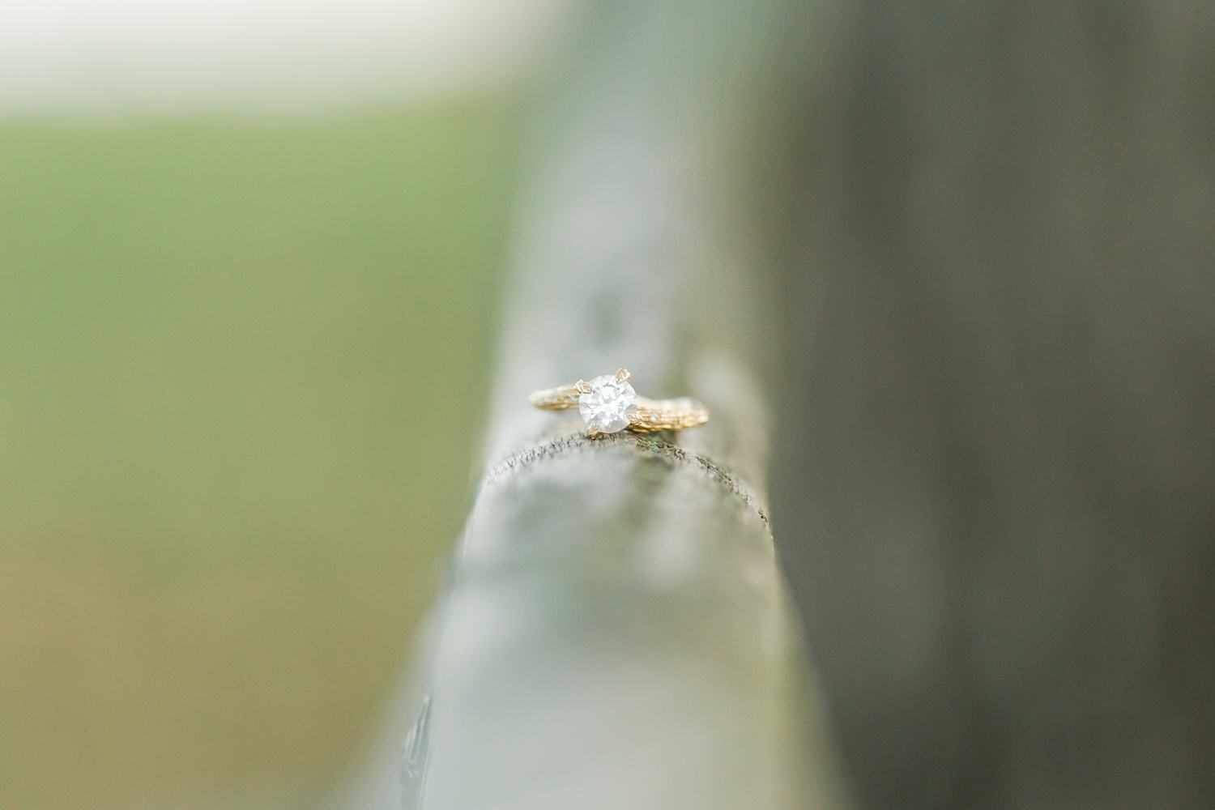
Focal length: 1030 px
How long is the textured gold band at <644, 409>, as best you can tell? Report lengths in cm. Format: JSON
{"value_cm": 2.0}
